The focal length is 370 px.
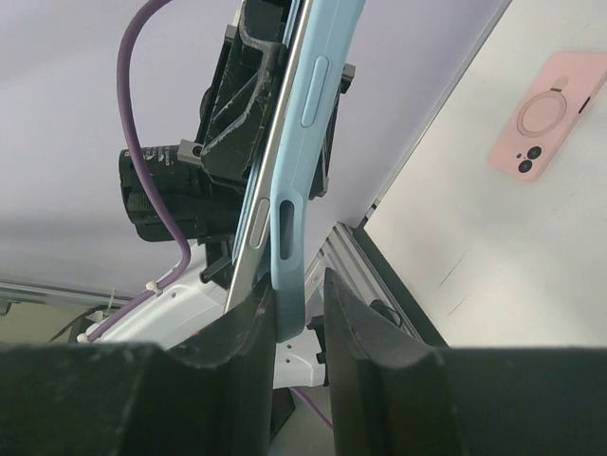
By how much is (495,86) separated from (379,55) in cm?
18.6

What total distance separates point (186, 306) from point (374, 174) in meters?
0.508

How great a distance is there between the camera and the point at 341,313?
9.8 centimetres

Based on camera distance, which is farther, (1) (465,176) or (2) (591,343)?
(1) (465,176)

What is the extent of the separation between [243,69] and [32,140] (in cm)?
48.2

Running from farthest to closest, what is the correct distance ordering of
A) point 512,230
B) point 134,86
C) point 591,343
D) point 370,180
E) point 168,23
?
point 370,180 → point 134,86 → point 168,23 → point 512,230 → point 591,343

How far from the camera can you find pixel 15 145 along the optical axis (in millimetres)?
512

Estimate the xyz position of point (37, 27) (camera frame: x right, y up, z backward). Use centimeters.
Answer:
(-32.0, 24.6, -44.0)

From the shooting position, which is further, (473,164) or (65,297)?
(65,297)

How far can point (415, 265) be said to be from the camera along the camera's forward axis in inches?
22.02

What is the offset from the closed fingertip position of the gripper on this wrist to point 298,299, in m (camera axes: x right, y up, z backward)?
(-0.001, -0.005, 0.026)

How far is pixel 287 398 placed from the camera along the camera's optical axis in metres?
0.734

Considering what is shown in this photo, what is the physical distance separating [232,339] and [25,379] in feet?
0.164

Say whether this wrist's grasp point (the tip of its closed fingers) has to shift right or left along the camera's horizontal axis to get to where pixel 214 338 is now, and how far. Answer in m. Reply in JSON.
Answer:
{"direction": "left", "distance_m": 0.018}

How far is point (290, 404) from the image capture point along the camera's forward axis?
72.4 cm

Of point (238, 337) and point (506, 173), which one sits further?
point (506, 173)

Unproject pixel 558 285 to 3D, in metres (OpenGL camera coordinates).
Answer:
(0.265, -0.055, -0.383)

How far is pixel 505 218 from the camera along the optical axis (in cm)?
45.2

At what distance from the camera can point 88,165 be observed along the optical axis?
0.554 metres

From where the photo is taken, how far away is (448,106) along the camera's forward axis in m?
0.579

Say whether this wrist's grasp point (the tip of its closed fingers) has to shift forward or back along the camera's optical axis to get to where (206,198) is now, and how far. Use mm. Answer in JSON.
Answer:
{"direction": "forward", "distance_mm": 115}

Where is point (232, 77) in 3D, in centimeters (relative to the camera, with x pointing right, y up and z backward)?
(-3.6, 7.8, -18.5)

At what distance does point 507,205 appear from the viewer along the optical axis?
0.453 metres

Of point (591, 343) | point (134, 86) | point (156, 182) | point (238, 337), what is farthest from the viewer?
point (134, 86)

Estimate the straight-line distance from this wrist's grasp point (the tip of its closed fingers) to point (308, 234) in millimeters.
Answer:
629

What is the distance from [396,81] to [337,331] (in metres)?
0.620

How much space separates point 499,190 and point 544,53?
0.585ft
